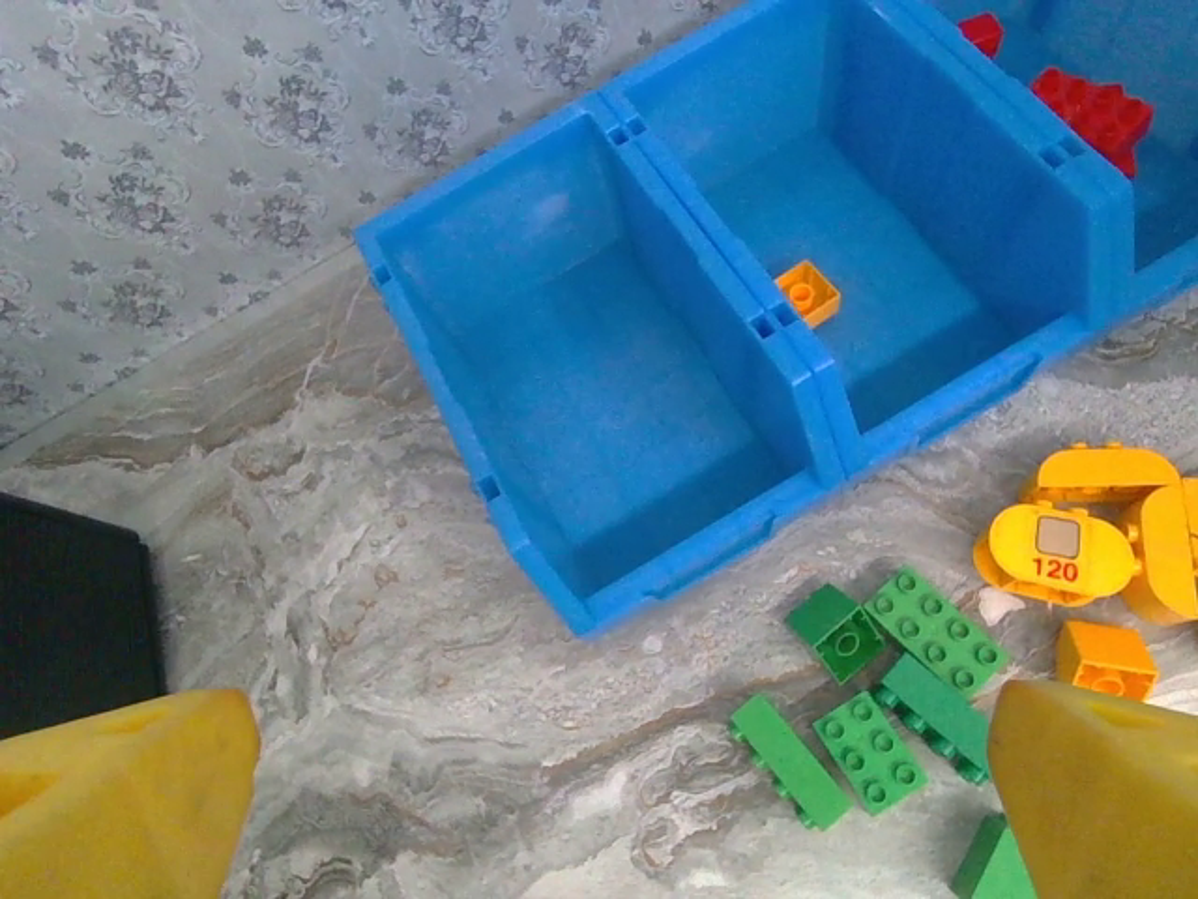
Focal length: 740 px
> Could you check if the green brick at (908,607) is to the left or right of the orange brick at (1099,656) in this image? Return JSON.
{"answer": "left"}
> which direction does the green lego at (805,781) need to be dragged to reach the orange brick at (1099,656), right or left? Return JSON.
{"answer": "right"}
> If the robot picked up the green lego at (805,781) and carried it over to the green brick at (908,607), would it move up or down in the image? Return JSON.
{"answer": "up"}
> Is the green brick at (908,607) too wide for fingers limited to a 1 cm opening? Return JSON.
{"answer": true}
